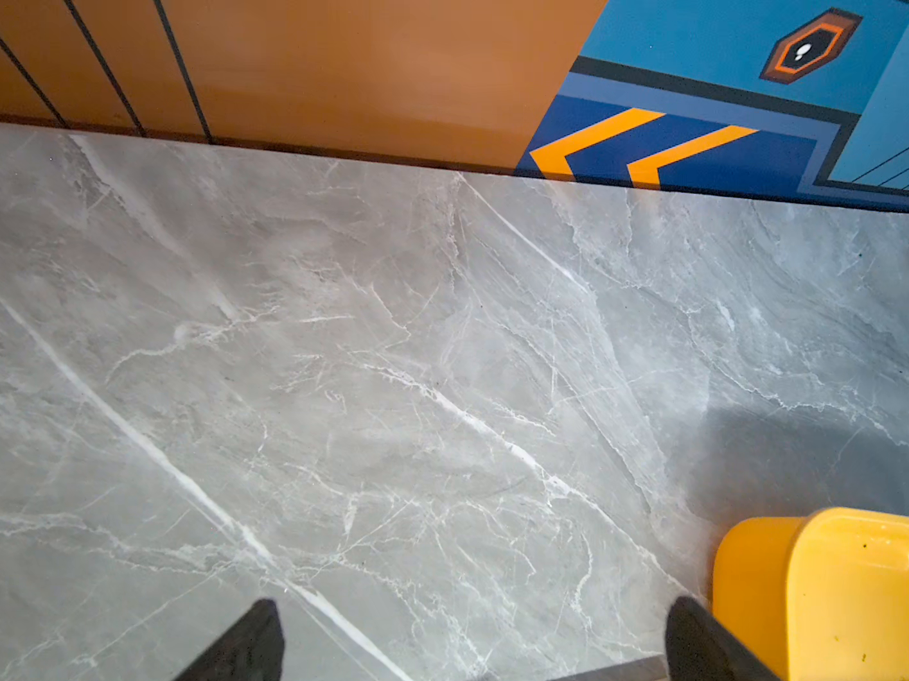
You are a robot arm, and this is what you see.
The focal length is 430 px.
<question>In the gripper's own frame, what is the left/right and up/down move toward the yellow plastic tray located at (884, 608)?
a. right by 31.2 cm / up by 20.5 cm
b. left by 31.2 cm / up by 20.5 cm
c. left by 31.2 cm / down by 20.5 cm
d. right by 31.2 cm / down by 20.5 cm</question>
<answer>d</answer>
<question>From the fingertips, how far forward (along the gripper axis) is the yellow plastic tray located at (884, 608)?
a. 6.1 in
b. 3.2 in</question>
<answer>a</answer>
